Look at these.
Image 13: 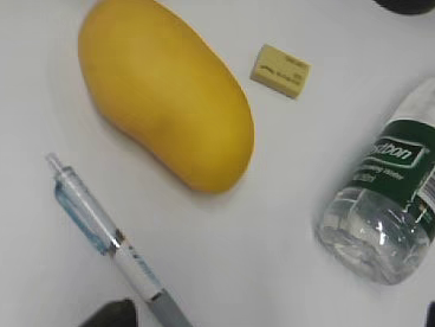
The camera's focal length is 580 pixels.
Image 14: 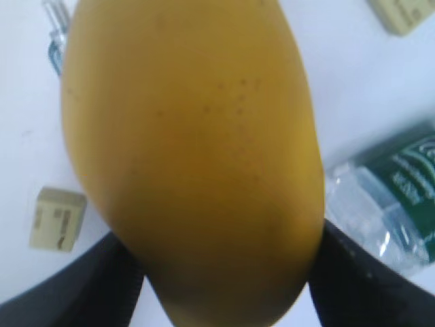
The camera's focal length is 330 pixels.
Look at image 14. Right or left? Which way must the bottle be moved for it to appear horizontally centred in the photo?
left
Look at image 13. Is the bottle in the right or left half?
right
